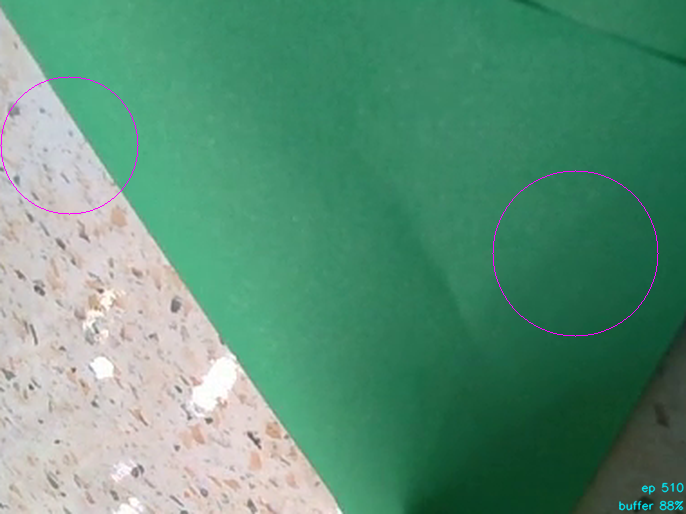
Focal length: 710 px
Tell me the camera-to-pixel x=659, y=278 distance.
6 cm
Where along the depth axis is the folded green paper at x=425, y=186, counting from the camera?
7 cm
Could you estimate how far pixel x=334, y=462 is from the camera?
9 cm
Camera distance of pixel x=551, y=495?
7 cm
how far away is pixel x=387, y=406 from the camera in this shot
8 cm
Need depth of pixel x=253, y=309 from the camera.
9 cm
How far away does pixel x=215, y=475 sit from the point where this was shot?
11 cm
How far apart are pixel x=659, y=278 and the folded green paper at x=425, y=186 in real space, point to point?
2 cm
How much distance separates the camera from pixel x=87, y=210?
11 cm
